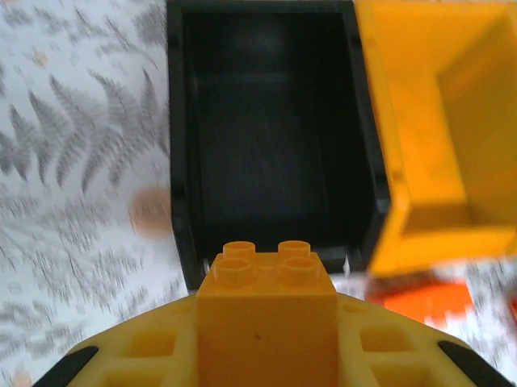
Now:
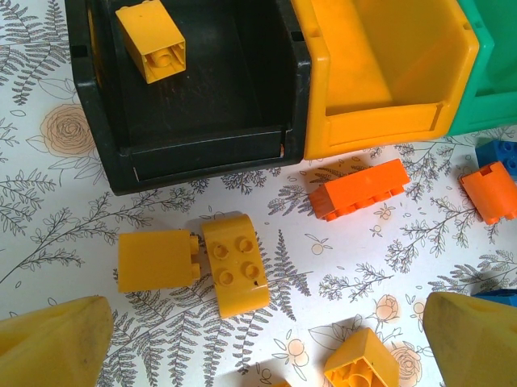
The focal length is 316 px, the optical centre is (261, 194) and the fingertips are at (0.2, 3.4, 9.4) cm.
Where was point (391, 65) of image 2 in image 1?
[471, 165]
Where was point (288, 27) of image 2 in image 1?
[373, 168]
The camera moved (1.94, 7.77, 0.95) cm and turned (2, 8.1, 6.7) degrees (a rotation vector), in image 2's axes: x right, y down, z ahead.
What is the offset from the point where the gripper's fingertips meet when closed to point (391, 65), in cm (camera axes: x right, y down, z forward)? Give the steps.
In image 1: (471, 165)
Lens distortion: small
Corrected for the turn = (471, 165) rotated by (-2, -8.1, -6.7) degrees = (408, 158)
Shift in y = 158 − 65 = 93 px
Pixels from centre = 158 − 194 = -36 px
Depth = (focal length × move down − pixels from centre × move ahead) ÷ shift = (316 × 7.77 − (-36) × 0.95) ÷ 93 = (2455.32 − (-34.2)) ÷ 93 = 2489.52 ÷ 93 = 26.8 cm
Right of the camera ≈ 11.2 cm
Down from the camera ≈ -11.0 cm
From the fingertips = (right, down, depth) − fingertips = (11.2, -11.0, 26.8) − (0.2, 3.4, 9.4) = (11.0, -14.4, 17.4) cm
Is that point where the fingertips would close? no
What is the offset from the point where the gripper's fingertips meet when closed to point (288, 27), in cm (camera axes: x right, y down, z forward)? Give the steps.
In image 1: (373, 168)
Lens distortion: small
Corrected for the turn = (373, 168) rotated by (-2, -8.1, -6.7) degrees = (322, 170)
Shift in y = 170 − 27 = 143 px
Pixels from centre = 170 − 194 = -24 px
Depth = (focal length × move down − pixels from centre × move ahead) ÷ shift = (316 × 7.77 − (-24) × 0.95) ÷ 143 = (2455.32 − (-22.8)) ÷ 143 = 2478.12 ÷ 143 = 17.3 cm
Right of the camera = (x − centre x) × depth ÷ focal length = (288 − 261) × 17.3 ÷ 316 = 1.5 cm
Down from the camera = (y − centre y) × depth ÷ focal length = (27 − 194) × 17.3 ÷ 316 = -9.1 cm
From the fingertips = (right, down, depth) − fingertips = (1.5, -9.1, 17.3) − (0.2, 3.4, 9.4) = (1.3, -12.5, 7.9) cm
Is that point where the fingertips would close? no
